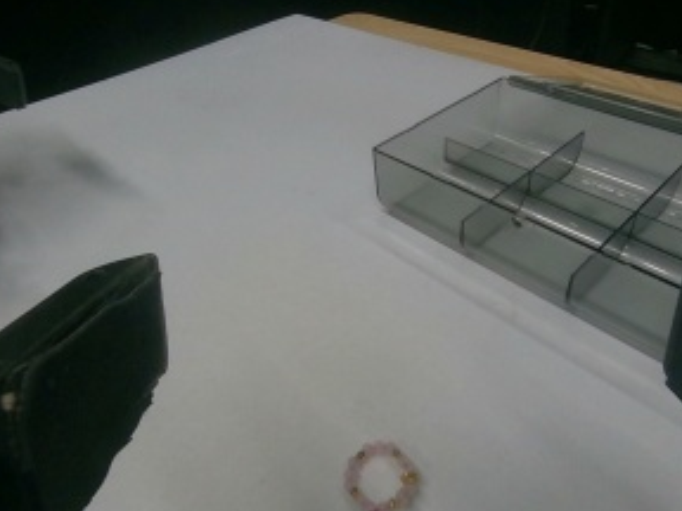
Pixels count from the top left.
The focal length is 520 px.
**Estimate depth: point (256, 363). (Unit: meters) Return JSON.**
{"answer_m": 0.233}

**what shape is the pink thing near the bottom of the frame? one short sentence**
It's a round ring with an open center.

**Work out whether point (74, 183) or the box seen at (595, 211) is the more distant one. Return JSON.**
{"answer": "point (74, 183)"}

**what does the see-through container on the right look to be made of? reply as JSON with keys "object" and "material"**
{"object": "see-through container", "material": "clear plastic"}

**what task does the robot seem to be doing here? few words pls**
Putting a bracelet into an organizer

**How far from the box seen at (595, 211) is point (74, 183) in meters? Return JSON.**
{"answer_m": 0.339}

